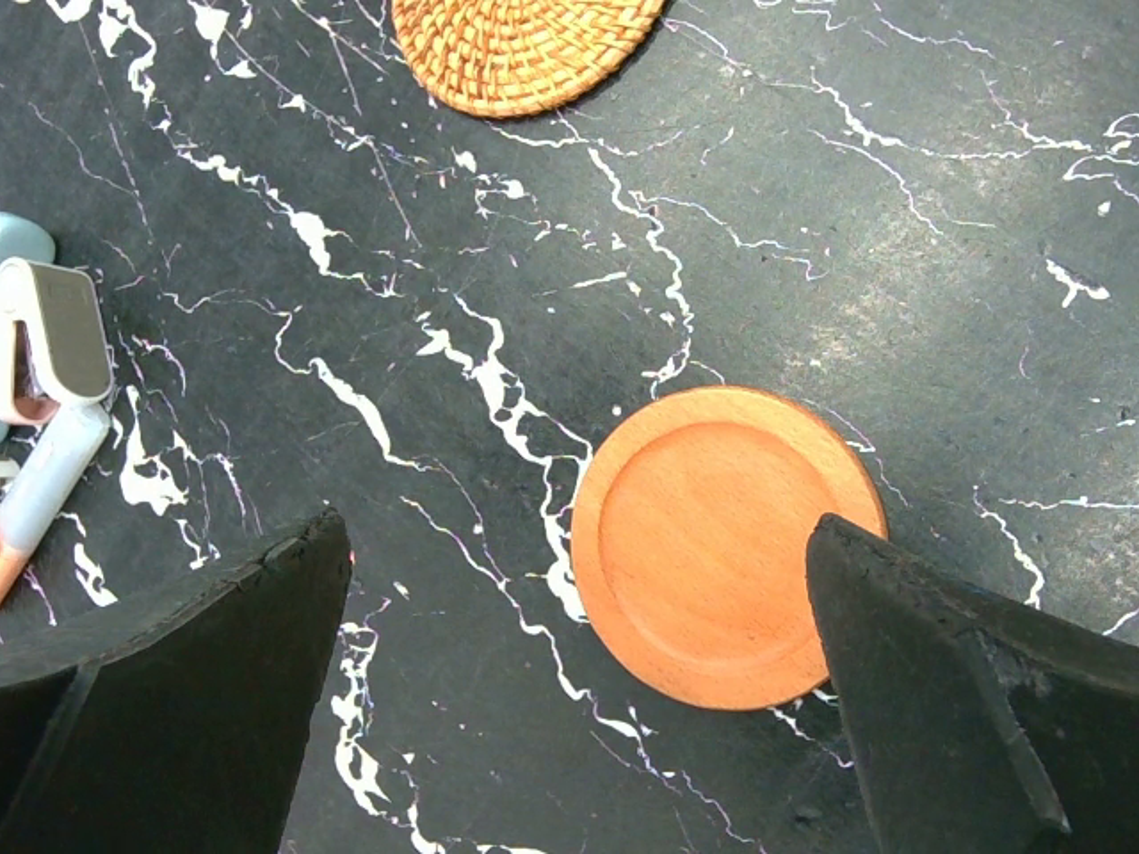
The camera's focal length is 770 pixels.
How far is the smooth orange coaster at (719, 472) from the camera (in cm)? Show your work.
True span ~ 8.9 cm
Opposite edges: (658, 689), (780, 399)
Apparent span = sqrt((780 - 658)**2 + (689 - 399)**2) = 315 px
Depth = focal length * true span / apparent span = 770 * 8.9 / 315 = 21.8 cm
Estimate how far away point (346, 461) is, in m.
0.274
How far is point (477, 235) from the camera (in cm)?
25.7
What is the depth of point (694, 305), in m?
0.227
